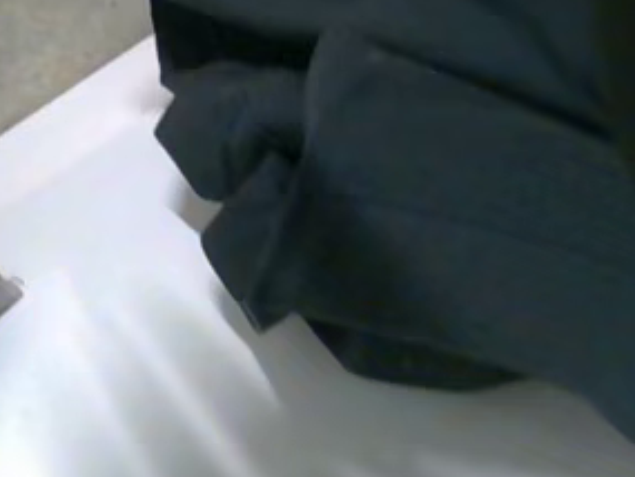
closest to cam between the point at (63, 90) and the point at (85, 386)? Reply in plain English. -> Of the point at (63, 90) and the point at (85, 386), the shallower in depth is the point at (85, 386).
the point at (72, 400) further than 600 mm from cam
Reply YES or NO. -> NO
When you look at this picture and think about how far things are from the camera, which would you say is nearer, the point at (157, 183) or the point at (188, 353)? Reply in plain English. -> The point at (157, 183) and the point at (188, 353) differ in depth, and the closer of them is the point at (188, 353).
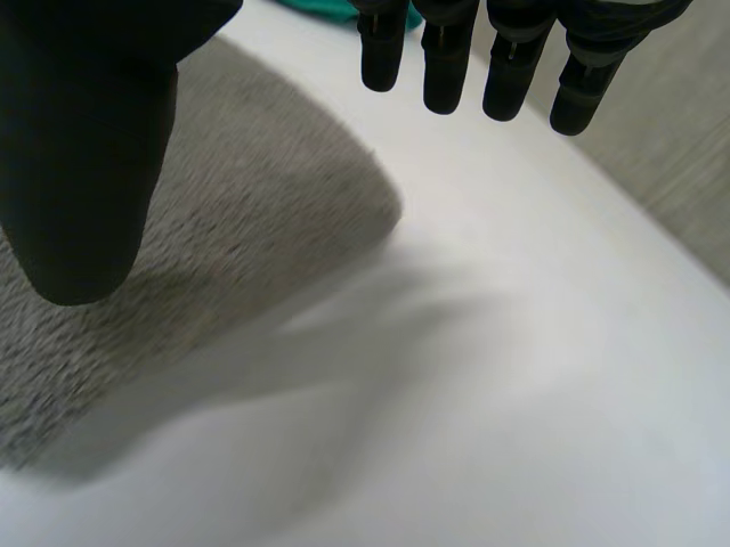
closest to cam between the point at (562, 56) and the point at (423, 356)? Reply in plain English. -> Of the point at (562, 56) and the point at (423, 356), the shallower in depth is the point at (423, 356).
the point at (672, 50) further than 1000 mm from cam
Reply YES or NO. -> NO
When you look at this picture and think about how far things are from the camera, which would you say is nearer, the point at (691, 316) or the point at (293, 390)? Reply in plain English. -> The point at (691, 316) and the point at (293, 390) differ in depth, and the closer of them is the point at (293, 390).
